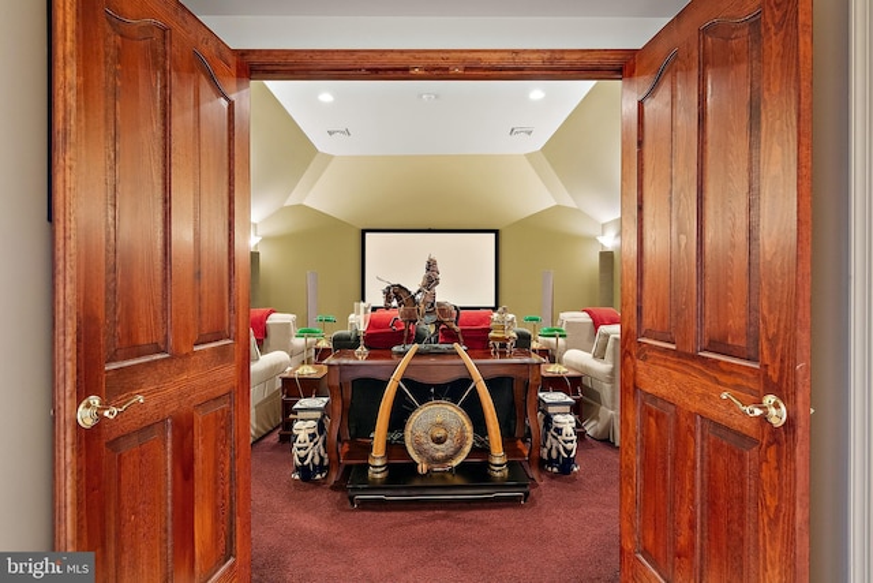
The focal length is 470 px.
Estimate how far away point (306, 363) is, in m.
3.816
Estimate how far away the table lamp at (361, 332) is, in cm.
315.4
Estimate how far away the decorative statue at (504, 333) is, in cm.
308.2
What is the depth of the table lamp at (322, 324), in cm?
407.6
